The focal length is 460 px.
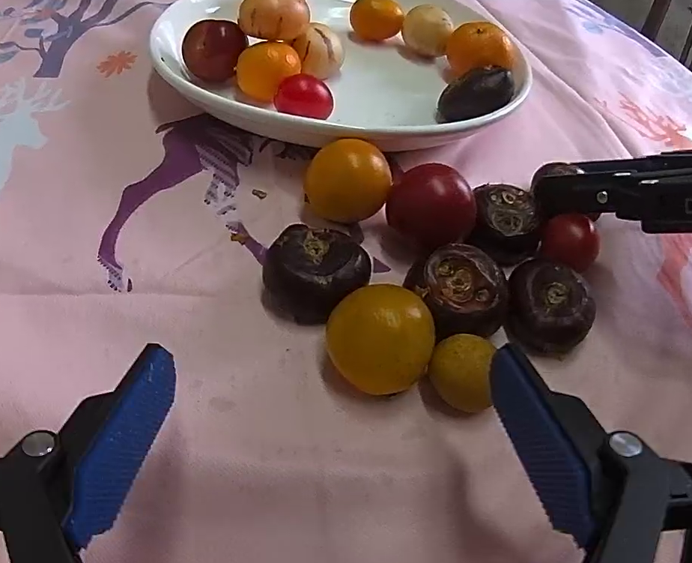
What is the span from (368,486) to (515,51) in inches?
11.33

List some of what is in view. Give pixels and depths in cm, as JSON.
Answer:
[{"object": "round bench", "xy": [37, 336], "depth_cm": 15.4}]

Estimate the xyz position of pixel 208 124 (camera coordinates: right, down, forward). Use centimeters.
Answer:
(-7.8, -8.8, 24.2)

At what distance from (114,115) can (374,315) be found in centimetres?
21.1

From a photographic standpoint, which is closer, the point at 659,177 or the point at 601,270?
the point at 659,177

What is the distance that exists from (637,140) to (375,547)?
322 mm

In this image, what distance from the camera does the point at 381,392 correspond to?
0.150 metres

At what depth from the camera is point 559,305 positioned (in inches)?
6.75

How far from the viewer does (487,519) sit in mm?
134

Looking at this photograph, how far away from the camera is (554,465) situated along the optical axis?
81mm

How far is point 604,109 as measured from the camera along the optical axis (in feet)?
0.998

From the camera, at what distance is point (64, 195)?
201mm

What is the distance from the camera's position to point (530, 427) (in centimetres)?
9.4

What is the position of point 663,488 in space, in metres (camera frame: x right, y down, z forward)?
(0.055, 0.038, 0.061)

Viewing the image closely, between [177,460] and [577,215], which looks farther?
[577,215]

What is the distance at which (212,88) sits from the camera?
25.3 centimetres

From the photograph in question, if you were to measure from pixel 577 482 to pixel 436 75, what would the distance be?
0.285 m
